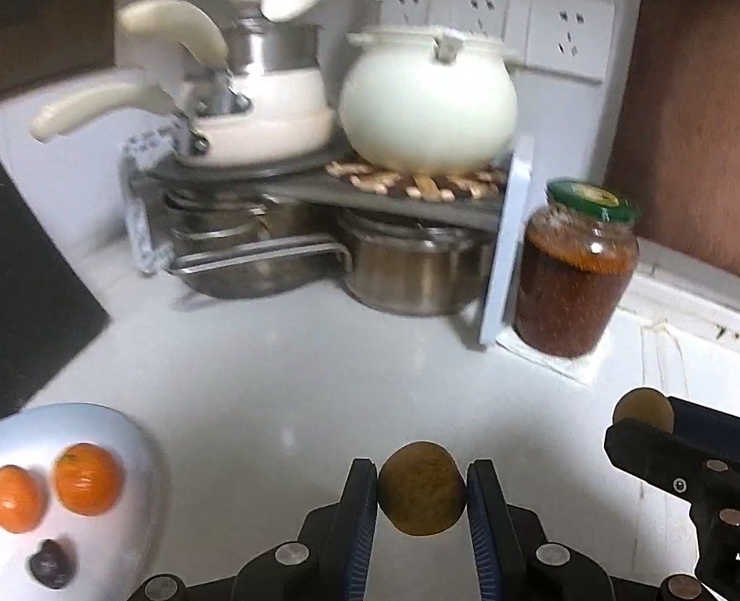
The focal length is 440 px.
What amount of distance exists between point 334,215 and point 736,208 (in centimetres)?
40.7

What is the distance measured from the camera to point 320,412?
31.4 cm

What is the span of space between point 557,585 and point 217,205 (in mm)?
406

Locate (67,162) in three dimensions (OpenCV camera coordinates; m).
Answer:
(-0.339, -0.165, 0.389)

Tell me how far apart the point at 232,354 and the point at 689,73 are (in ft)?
1.65

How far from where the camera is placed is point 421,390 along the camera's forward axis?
33.5 centimetres

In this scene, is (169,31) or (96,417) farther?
(96,417)

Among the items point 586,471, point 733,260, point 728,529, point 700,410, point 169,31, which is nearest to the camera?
point 728,529

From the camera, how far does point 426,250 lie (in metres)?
0.37

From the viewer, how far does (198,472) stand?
0.861ft

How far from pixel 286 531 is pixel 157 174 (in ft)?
1.18

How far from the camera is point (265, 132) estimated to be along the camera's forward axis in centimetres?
37.3

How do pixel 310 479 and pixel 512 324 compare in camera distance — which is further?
pixel 512 324

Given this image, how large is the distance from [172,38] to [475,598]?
1.313ft

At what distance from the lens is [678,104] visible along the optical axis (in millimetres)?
316

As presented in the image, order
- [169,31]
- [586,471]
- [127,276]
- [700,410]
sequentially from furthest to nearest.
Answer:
[127,276], [586,471], [169,31], [700,410]

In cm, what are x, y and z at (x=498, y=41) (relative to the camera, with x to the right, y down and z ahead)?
(9.8, -22.1, 31.2)

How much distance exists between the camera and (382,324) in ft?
1.35

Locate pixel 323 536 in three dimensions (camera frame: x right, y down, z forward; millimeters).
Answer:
(-10, 47, 80)

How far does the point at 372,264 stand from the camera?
40.1 centimetres

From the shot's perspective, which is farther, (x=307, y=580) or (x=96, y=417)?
(x=96, y=417)

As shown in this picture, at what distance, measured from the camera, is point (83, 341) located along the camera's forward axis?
0.37m

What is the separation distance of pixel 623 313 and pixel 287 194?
0.39 m
